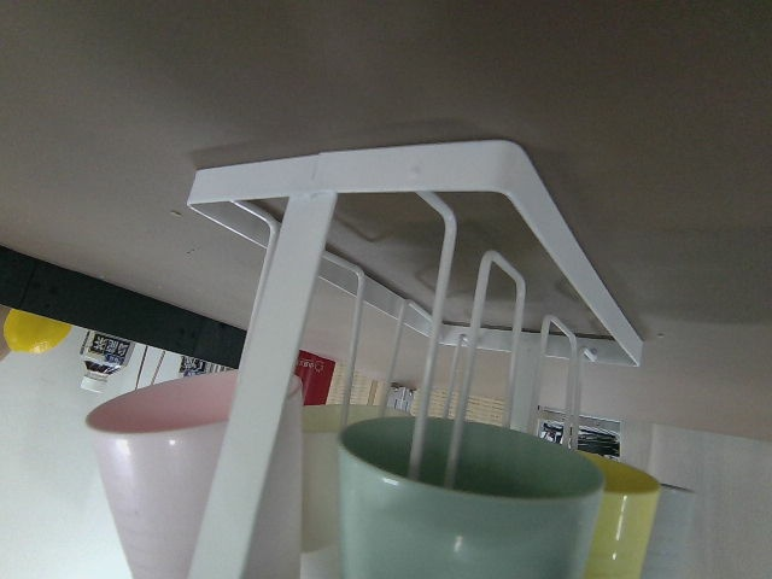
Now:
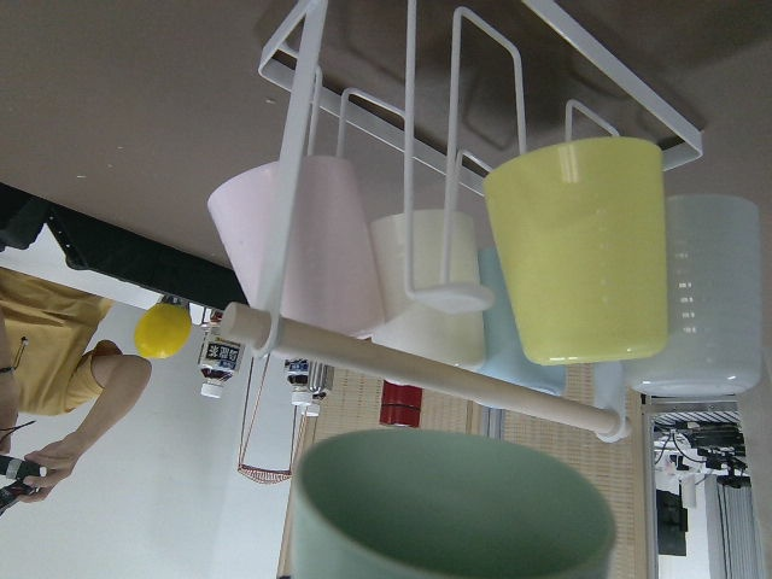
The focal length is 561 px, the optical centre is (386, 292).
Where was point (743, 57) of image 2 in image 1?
[721, 319]
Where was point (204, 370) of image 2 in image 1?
[87, 362]
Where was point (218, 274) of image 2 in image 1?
[107, 294]
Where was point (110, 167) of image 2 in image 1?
out of view
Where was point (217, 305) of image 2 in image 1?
[102, 329]
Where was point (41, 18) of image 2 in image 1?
out of view
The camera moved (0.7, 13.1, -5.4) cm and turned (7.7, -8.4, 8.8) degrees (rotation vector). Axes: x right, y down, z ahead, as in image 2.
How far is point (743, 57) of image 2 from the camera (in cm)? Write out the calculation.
Match in image 1: (721, 319)
Lens distortion: small
Without the rotation = (721, 319) rotated by (-7.7, 8.4, -8.8) degrees = (855, 337)
Parallax in y = 337 - 57 = 280 px
Pixels from centre = 337 - 292 = 45 px
Depth = (focal length · move down - pixels from centre · move ahead) / parallax = (561 · 13.1 - 45 · (-5.4)) / 280 = (7349.1 - (-243)) / 280 = 7592.1 / 280 = 27.1 cm
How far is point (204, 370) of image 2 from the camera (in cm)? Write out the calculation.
Match in image 1: (87, 362)
Lens distortion: small
Without the rotation = (87, 362) rotated by (-7.7, 8.4, -8.8) degrees = (197, 471)
Parallax in y = 471 - 370 = 101 px
Pixels from centre = 471 - 292 = 179 px
Depth = (focal length · move down - pixels from centre · move ahead) / parallax = (561 · 13.1 - 179 · (-5.4)) / 101 = (7349.1 - (-966.6)) / 101 = 8315.7 / 101 = 82.3 cm
